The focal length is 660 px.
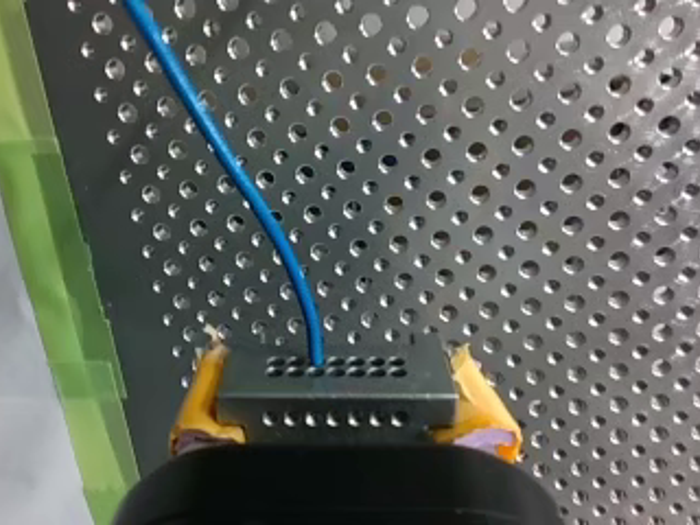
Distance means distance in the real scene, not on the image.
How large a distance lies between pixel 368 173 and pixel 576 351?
0.139 metres

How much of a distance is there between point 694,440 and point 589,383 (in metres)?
0.064

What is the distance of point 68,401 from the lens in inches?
15.20

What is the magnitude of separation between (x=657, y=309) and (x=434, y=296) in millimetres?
106

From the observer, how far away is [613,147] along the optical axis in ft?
0.975

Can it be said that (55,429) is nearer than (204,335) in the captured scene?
No

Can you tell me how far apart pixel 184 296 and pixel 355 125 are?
0.130 meters

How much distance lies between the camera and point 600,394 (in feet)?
1.134

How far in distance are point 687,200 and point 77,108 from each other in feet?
0.937

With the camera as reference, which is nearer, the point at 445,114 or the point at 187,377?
the point at 445,114

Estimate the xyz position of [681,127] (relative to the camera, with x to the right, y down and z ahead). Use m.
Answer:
(0.142, -0.057, 0.292)

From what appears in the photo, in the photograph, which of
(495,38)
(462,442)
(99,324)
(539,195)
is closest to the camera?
(462,442)

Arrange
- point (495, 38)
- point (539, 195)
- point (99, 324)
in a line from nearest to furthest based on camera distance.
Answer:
point (495, 38) < point (539, 195) < point (99, 324)

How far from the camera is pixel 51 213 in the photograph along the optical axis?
0.339 meters

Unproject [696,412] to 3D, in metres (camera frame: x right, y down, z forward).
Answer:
(0.176, 0.077, 0.343)

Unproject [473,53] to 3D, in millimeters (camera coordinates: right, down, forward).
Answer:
(53, -90, 289)

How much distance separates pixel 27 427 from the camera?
1.317 ft

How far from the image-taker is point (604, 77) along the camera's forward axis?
0.287m

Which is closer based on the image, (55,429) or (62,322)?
(62,322)

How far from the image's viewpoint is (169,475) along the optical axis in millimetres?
81

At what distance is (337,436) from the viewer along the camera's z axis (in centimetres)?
11.1

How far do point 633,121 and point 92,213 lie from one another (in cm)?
26.1

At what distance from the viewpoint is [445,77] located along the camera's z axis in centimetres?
29.3
